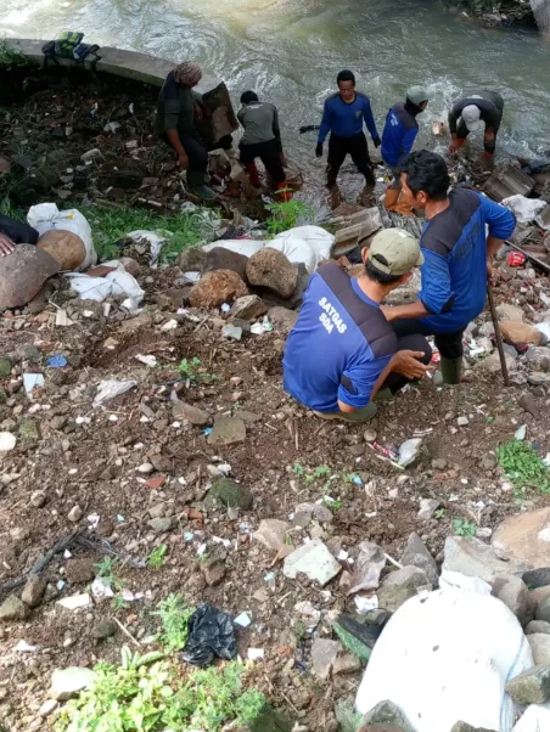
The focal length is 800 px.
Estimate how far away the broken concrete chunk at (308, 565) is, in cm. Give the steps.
Edges: (285, 577), (327, 546)
Actual size ~ 21.1 cm
Apparent size = sqrt((327 - 285)**2 + (577 - 546)**2) = 52 px
Depth = focal length * actual size / apparent size = 800 * 21.1 / 52 = 324.6 cm
